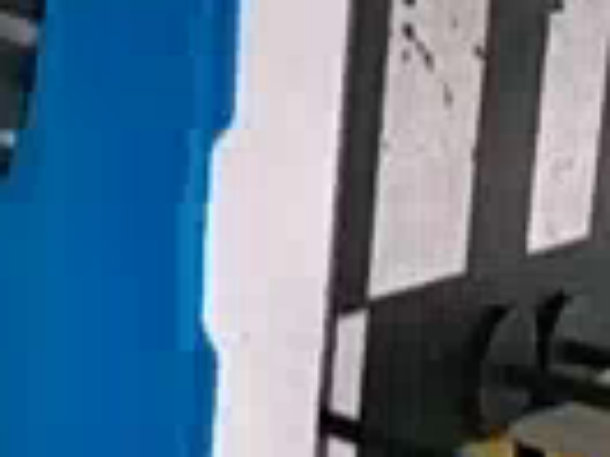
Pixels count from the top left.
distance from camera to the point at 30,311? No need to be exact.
0.40 m

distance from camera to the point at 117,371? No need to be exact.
0.40 m

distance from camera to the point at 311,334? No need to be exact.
0.57 m

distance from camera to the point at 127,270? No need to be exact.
0.39 m

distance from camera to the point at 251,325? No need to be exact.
0.53 m

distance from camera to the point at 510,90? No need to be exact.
2.44 m

